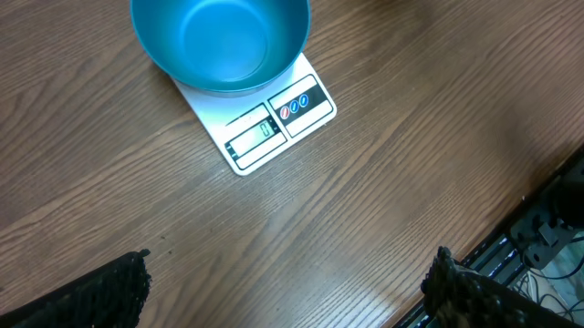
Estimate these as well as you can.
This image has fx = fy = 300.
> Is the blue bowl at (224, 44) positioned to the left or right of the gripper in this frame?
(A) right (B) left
(B) left
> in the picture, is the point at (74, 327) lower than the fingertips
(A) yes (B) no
(A) yes
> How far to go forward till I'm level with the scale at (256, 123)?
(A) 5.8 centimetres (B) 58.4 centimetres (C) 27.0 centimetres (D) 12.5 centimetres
(C) 27.0 centimetres
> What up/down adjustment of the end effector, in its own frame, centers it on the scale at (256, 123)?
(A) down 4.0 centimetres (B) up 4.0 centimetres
(A) down 4.0 centimetres
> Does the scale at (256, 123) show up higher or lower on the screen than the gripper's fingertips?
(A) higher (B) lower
(A) higher
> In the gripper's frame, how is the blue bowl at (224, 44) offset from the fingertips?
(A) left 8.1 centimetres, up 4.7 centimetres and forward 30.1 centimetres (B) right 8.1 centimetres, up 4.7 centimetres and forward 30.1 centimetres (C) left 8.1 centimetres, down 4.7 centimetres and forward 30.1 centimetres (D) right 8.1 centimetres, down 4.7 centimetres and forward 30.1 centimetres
(A) left 8.1 centimetres, up 4.7 centimetres and forward 30.1 centimetres
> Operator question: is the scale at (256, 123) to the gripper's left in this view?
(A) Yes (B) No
(A) Yes
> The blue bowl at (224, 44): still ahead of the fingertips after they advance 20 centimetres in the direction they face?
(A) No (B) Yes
(B) Yes
